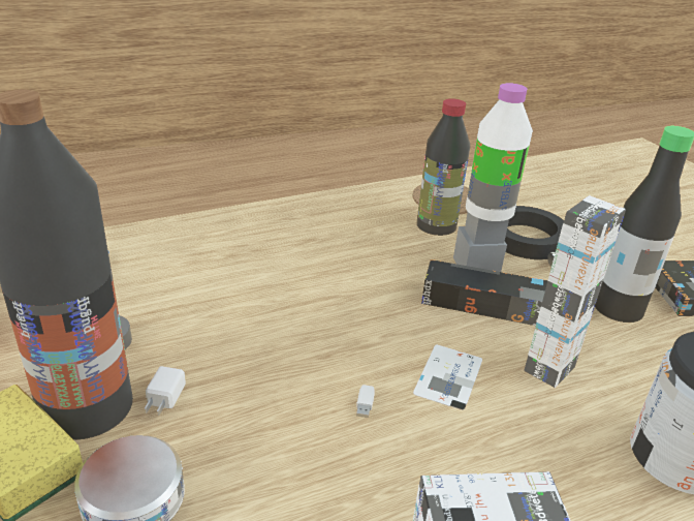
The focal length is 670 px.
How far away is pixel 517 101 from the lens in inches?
29.50

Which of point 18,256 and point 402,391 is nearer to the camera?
point 18,256

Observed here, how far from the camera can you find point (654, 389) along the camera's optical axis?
1.957 ft

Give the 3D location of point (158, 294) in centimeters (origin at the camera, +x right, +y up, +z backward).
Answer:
(-22.9, -4.1, -80.2)

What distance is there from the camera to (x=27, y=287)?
514mm

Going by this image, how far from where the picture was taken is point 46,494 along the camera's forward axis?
551 millimetres

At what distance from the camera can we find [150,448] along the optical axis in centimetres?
56.2

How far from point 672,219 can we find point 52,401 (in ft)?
2.147

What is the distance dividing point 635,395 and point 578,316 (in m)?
0.122

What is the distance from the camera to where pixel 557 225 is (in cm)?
94.6

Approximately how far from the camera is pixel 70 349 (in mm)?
553

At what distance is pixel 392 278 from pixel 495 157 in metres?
0.199

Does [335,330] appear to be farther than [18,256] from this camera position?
Yes

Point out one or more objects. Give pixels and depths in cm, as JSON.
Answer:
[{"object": "plug", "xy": [365, 401], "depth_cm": 65.8}, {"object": "bottle", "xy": [444, 172], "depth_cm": 90.0}]

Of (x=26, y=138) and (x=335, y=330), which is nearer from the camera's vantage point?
(x=26, y=138)

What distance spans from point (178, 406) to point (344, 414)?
0.537 ft

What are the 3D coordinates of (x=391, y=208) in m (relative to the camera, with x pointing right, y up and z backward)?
(0.068, 0.079, -1.014)

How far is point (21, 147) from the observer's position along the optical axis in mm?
477
